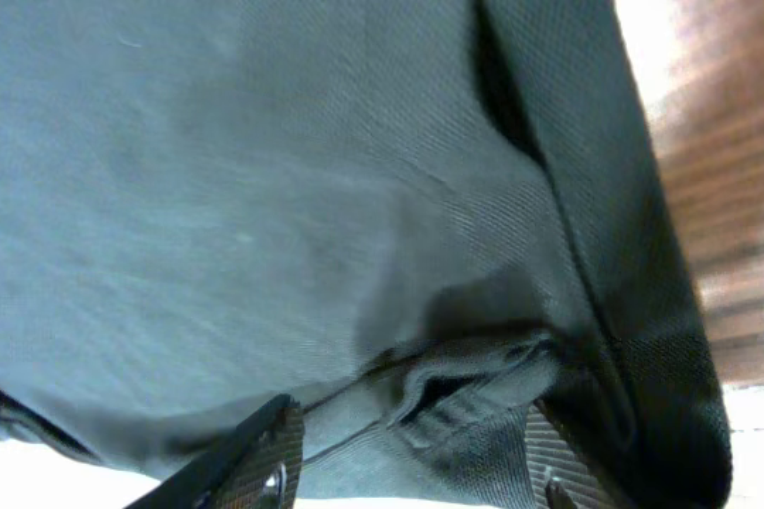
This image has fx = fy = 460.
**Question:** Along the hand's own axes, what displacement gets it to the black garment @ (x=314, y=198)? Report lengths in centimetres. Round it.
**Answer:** 2 to the left, then 4 up, then 2 forward

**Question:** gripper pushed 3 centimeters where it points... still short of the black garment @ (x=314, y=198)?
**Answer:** No

